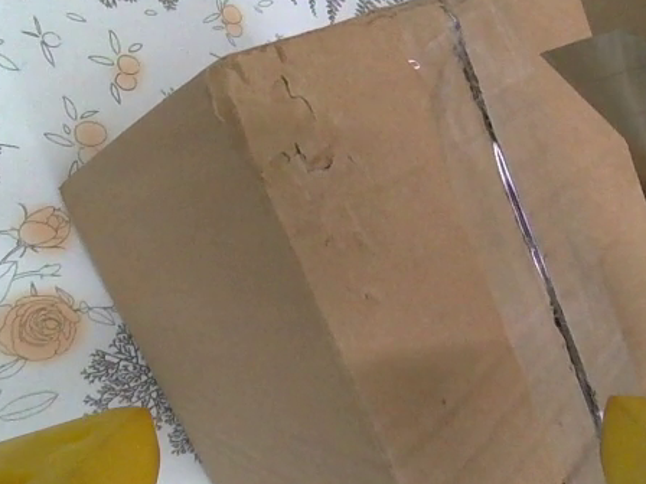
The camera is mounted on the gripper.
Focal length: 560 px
Aiming the tool tip at the thin blade @ (623, 75) without moving forward requires 4.9 cm right and 5.0 cm up.
Measured along the approach axis, the fingertips are short of the thin blade @ (623, 75) by 4.2 cm.
